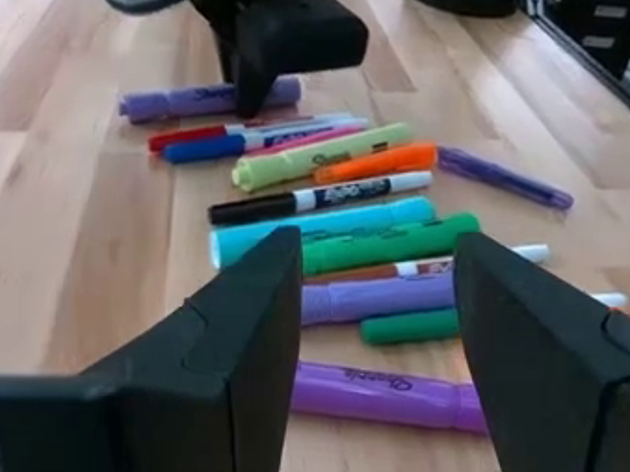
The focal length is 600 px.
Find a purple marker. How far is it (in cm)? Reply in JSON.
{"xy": [337, 391], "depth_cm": 23.0}
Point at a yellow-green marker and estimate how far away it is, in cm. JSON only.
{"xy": [259, 171], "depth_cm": 34.4}
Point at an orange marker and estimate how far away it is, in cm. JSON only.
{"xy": [407, 158], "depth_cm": 38.2}
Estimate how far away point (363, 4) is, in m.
0.639
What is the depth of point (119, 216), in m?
0.315
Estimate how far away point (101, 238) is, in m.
0.300
